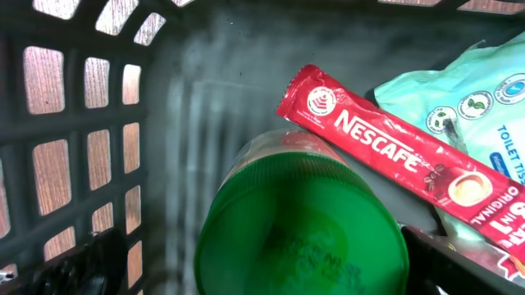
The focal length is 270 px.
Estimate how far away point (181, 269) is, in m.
0.182
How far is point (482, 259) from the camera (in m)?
0.139
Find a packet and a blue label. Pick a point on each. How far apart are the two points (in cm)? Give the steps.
Packet: at (454, 183), depth ~ 13.1 cm
Blue label: at (496, 159), depth ~ 12.9 cm
Offset across the image ~ 2.3 cm
Depth offset = 13.1 - 12.9 = 0.2 cm
Distance = sqrt(offset across the image**2 + depth offset**2) = sqrt(2.3**2 + 0.2**2) = 2.3 cm
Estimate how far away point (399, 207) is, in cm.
16.4
